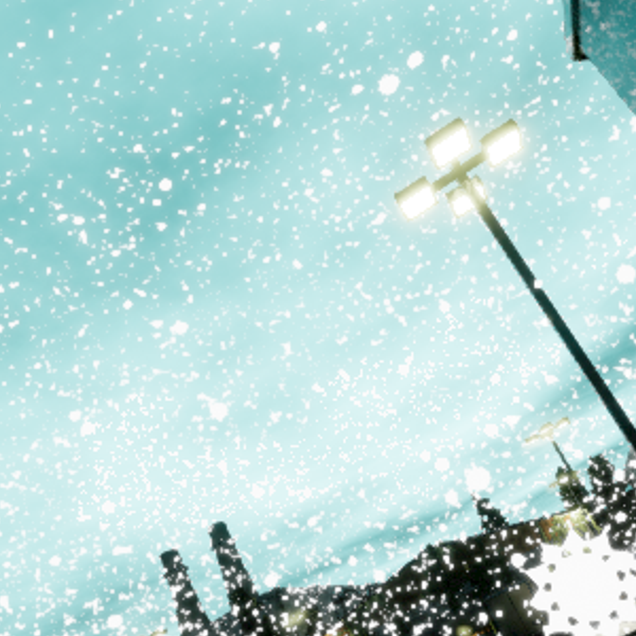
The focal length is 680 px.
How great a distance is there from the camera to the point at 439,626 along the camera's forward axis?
49667mm

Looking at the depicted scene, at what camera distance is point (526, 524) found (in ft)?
165

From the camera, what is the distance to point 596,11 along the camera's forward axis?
3.34m

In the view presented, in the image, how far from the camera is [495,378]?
402 inches

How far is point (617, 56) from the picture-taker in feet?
11.0

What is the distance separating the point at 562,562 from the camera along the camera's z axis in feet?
2.76
